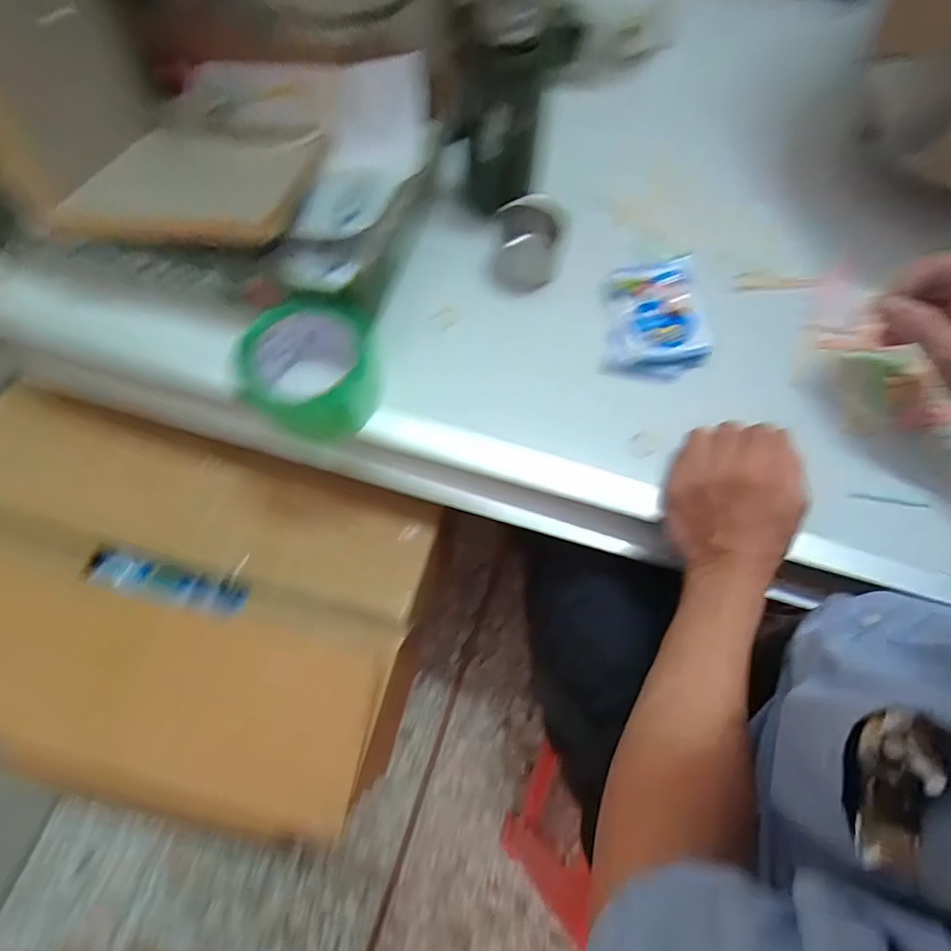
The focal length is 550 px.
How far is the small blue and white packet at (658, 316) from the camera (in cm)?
50.4
